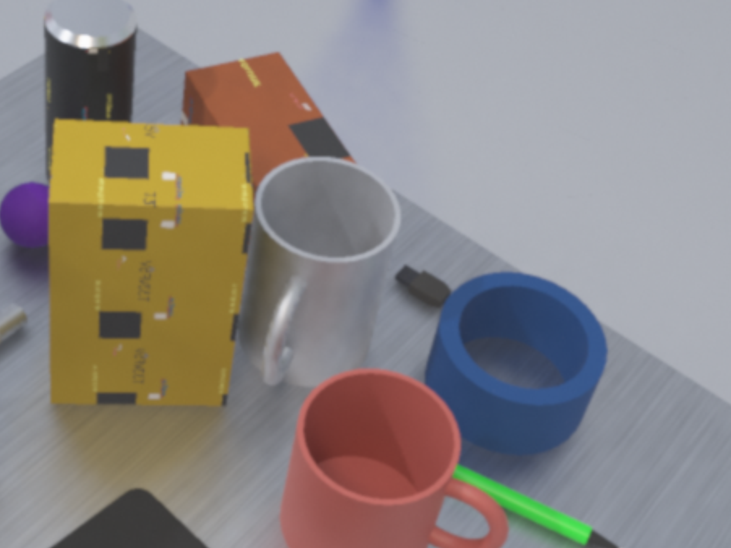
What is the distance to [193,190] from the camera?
0.696m

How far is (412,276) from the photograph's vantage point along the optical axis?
35.15 inches

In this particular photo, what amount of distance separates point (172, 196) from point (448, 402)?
219 millimetres

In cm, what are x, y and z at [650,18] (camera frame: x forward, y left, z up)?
(225.6, -45.4, 40.6)

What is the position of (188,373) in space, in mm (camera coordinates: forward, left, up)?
(786, 97, -55)

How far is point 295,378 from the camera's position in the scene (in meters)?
0.826

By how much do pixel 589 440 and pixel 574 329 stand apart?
65 mm

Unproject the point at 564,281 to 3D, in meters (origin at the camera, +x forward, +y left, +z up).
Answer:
(1.838, -0.257, -0.009)

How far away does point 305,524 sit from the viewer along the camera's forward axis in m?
0.729

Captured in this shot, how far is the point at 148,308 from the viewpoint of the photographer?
0.742 m

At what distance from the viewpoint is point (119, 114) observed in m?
0.853

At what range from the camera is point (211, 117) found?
0.866 meters

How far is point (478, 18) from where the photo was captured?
2187 millimetres

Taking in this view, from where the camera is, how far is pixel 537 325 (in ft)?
2.833
